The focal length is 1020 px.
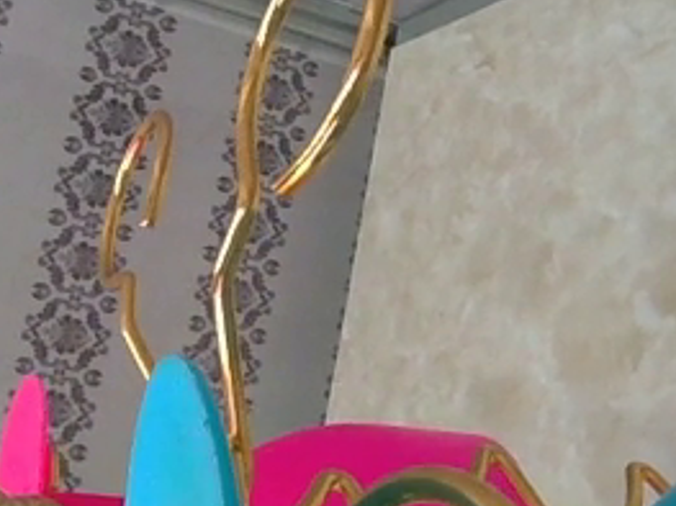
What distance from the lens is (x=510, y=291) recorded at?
62.8 centimetres

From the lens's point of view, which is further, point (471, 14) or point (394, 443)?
point (471, 14)

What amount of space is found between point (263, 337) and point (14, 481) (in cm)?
56.8

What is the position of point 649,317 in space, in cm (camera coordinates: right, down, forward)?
(15.3, 3.2, 52.1)

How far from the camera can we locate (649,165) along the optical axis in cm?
54.5

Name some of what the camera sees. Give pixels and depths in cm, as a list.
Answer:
- rack (294, 119): 88.3 cm

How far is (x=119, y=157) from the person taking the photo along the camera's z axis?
32.04 inches

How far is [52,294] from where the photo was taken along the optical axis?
0.79 meters

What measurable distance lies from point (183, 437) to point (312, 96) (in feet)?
2.58

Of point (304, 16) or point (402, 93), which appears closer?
point (402, 93)

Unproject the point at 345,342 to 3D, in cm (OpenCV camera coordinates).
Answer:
(0.4, 7.1, 80.3)

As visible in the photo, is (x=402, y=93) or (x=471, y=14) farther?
(x=402, y=93)

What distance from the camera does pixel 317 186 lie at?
2.926 feet

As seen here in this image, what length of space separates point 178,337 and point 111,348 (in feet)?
0.19

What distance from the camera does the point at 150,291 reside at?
0.82m

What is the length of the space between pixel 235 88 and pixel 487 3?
231mm

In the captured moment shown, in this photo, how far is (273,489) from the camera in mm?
323

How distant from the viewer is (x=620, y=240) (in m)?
0.55
